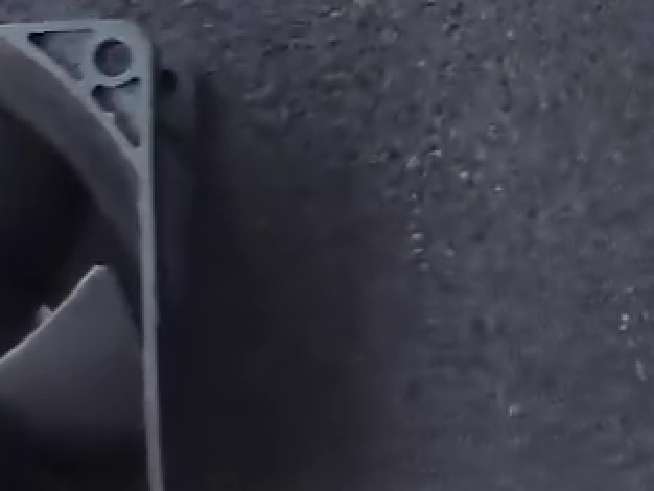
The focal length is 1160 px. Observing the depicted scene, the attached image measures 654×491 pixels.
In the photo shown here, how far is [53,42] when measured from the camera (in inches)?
5.17

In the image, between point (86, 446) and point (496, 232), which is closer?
point (86, 446)

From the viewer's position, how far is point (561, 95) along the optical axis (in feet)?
0.528

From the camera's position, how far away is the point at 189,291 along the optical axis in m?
0.163

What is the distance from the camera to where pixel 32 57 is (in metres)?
0.130

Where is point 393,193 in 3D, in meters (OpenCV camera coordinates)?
(0.009, -0.007, 0.162)

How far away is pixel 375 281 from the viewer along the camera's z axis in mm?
162

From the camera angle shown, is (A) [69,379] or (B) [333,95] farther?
(B) [333,95]

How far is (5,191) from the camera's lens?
0.139m

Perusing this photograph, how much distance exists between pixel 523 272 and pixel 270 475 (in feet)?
0.151

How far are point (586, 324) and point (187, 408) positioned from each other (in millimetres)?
58

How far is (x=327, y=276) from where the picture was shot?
0.532 ft

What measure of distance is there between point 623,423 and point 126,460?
7.1cm

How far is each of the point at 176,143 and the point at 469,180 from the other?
0.041 m

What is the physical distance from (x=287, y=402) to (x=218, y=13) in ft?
0.186

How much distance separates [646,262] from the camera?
0.160 meters

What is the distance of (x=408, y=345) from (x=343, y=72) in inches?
1.57

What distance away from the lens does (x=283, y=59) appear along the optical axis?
0.163 meters

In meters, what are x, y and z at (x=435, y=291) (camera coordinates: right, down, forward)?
(0.015, 0.006, 0.162)

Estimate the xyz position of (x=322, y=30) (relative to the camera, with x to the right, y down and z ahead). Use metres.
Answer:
(-0.001, -0.031, 0.162)
